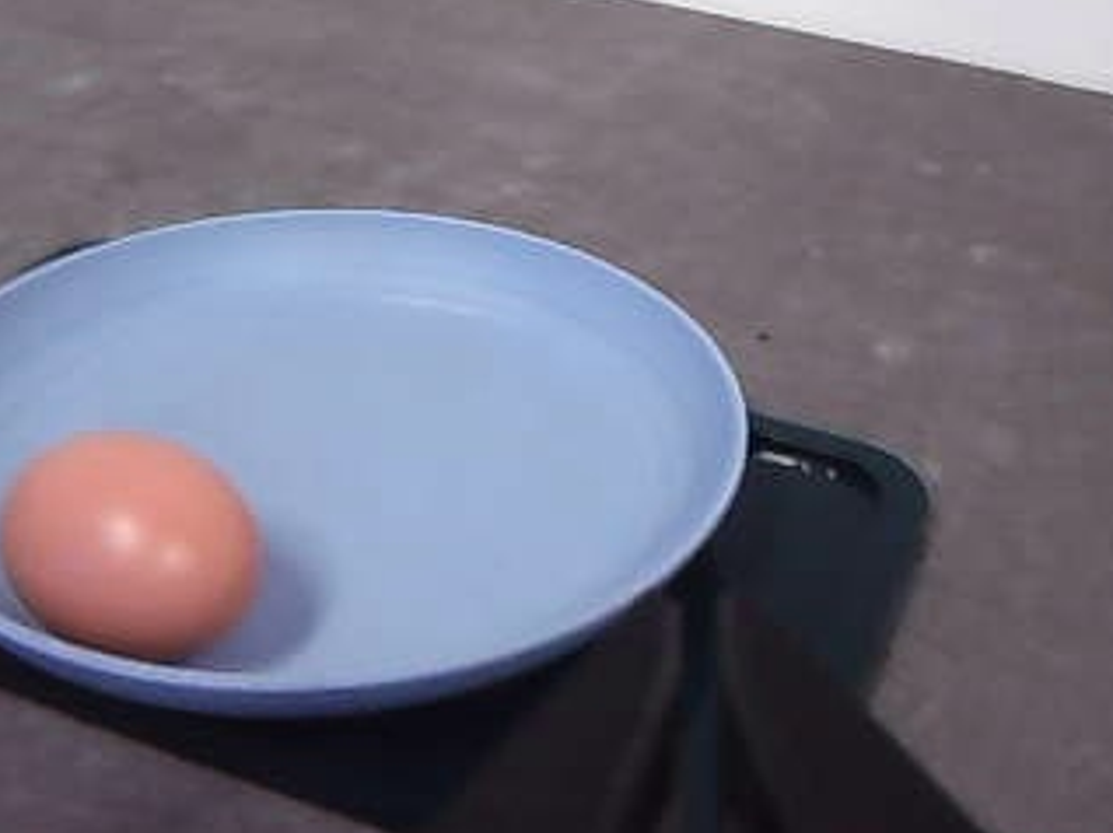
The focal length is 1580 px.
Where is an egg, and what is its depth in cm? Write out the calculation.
Position in the image: (127, 540)
Edges: (0, 510), (258, 574)
Size in the image = √((258 - 0)² + (574 - 510)²) = 266 px
Real size ≈ 5.2 cm
Depth = focal length · real size / size in the image = 1580 · 5.2 / 266 = 30.9 cm
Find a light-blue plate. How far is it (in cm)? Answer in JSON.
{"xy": [477, 435], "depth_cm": 40.8}
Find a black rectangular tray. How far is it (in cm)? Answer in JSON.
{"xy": [820, 540], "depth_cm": 39.8}
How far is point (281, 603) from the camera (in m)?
0.348
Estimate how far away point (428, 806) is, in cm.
30.6
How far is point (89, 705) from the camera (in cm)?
32.4
